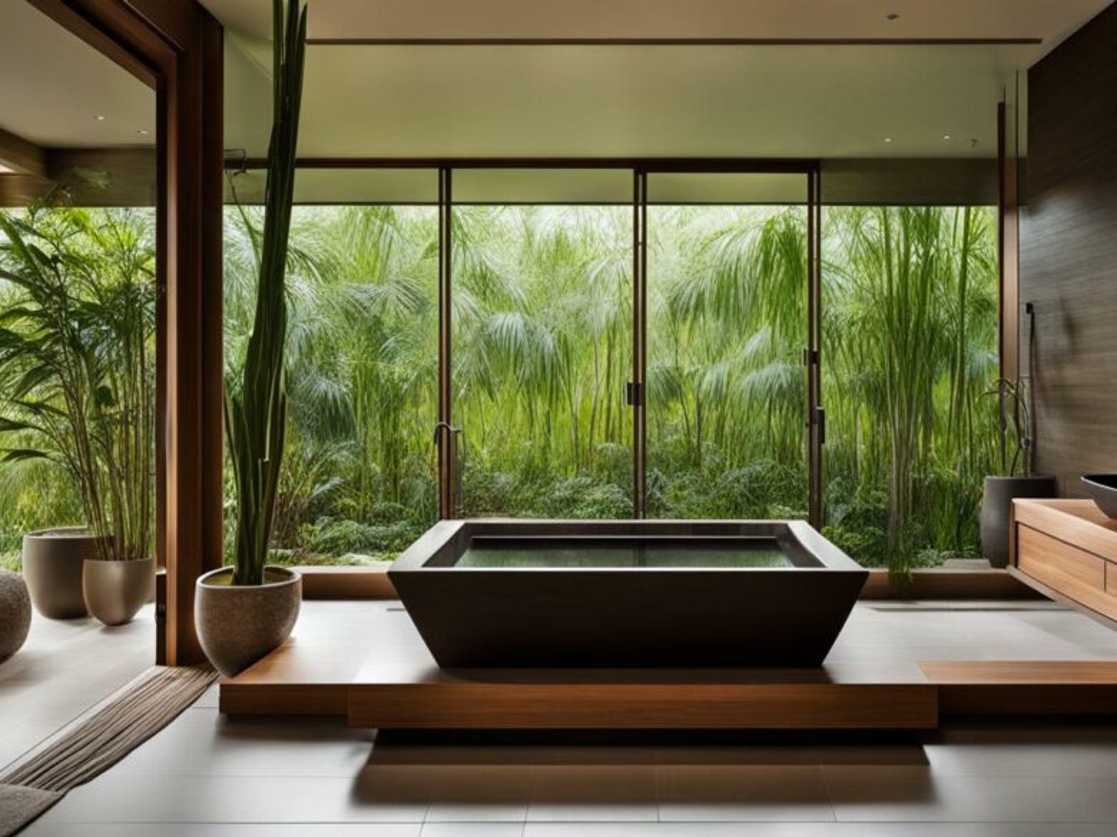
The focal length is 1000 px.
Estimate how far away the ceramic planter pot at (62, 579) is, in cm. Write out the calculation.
Edges: (57, 528), (57, 620)
Real span ≈ 36.2 cm
Span in the image = 620 − 528 = 92 px
Distance from the camera = focal length × real span / span in the image = 1000 × 36.2 / 92 = 393.5 cm
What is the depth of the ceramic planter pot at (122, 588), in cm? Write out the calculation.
Edges: (82, 592), (153, 592)
Real span ≈ 30.2 cm
Span in the image = 153 − 82 = 71 px
Distance from the camera = focal length × real span / span in the image = 1000 × 30.2 / 71 = 425.4 cm
